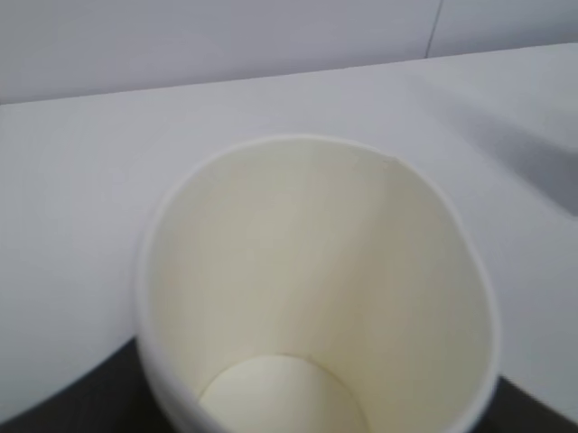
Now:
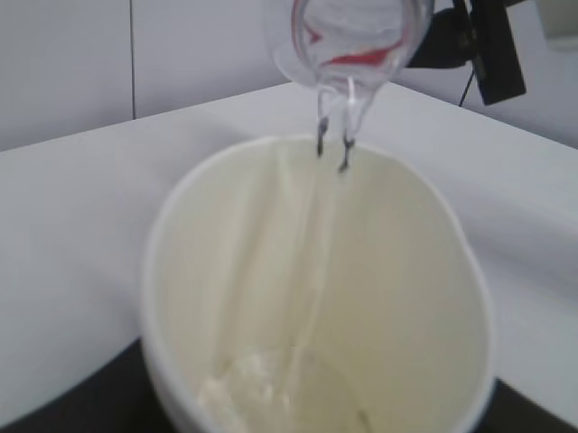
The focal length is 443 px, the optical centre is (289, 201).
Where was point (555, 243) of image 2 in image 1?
out of view
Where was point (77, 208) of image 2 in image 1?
[407, 110]
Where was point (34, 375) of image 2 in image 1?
[419, 198]
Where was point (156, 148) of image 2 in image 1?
[453, 79]
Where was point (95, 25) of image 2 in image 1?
out of view
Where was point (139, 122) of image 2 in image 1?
[432, 59]
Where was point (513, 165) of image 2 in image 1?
out of view
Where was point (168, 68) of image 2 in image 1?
[462, 13]
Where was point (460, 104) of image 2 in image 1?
out of view
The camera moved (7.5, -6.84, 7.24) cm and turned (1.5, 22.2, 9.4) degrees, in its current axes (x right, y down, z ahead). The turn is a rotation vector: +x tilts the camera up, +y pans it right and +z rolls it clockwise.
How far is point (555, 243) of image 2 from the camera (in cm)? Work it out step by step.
Same point in image 1: out of view, so can't triangulate
Estimated depth: about 34.2 cm
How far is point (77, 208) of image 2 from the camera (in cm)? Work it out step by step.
Same point in image 1: (407, 110)
Lens distortion: small
Corrected for the turn = (407, 110) rotated by (-1.5, -22.2, -9.4) degrees = (218, 120)
Disparity in x = 218 - 77 = 141 px
Pixels from centre = 218 - 289 = -71 px
Depth = (focal length * move right - pixels from centre * move ahead) / disparity = (443 * 7.5 - (-71) * 7.24) / 141 = (3322.5 - (-514.04)) / 141 = 3836.54 / 141 = 27.2 cm
